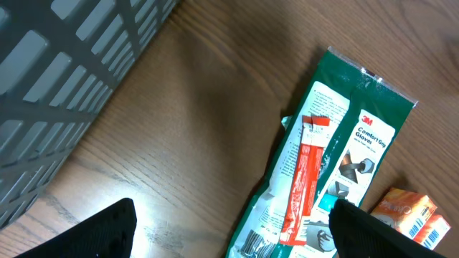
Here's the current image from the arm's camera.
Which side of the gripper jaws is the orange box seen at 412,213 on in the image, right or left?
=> right
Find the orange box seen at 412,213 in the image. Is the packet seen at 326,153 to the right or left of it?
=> left
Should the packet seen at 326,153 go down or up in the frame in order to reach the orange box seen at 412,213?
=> down
